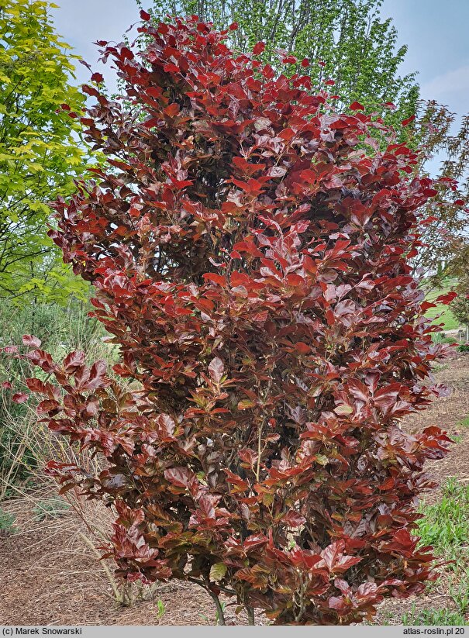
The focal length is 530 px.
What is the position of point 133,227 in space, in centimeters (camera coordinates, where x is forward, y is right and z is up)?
(241, -46, 41)

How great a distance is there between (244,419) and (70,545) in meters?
3.25

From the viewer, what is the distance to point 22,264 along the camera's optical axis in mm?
7059

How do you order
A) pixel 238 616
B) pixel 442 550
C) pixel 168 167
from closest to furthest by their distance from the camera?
pixel 168 167 < pixel 238 616 < pixel 442 550

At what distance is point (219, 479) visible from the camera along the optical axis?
2.03m

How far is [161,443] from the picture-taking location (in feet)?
6.59

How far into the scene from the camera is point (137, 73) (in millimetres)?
2391

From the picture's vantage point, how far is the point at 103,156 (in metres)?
5.81

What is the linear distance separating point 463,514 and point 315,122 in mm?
3523

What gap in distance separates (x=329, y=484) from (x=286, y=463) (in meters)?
0.17

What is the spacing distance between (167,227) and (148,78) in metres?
0.74

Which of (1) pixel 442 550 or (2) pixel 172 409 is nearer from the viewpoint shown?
(2) pixel 172 409

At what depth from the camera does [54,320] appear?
6852 mm

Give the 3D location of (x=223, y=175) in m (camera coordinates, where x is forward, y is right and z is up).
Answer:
(2.40, -0.05, 0.64)

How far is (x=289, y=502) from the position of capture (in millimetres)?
1869

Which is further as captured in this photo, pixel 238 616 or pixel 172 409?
pixel 238 616

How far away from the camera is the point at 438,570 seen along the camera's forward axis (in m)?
3.63

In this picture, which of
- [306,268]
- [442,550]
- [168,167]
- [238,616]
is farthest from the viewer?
[442,550]

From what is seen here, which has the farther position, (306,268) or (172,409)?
(172,409)

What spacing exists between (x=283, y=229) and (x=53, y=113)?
5.47m

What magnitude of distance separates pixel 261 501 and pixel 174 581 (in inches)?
86.0

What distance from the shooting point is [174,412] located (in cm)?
215

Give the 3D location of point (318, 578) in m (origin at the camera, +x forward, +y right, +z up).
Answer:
(1.76, 0.28, -0.86)
